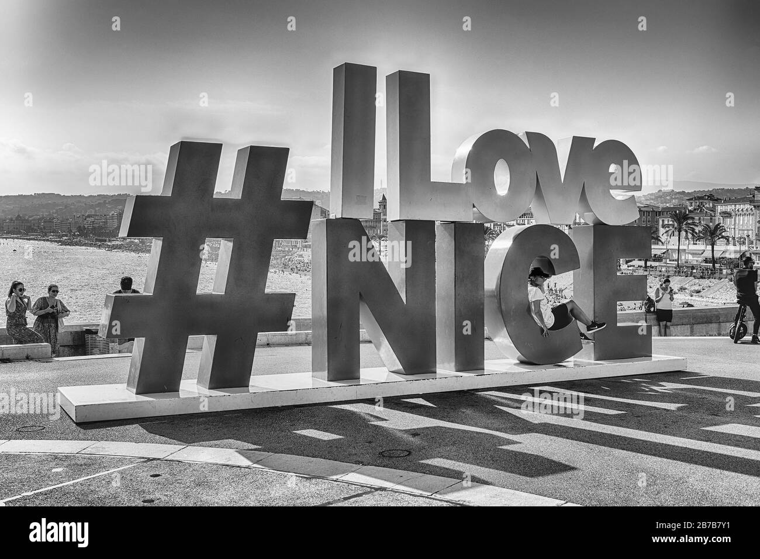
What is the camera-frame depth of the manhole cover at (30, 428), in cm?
841.4
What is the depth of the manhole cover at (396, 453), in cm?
734.4
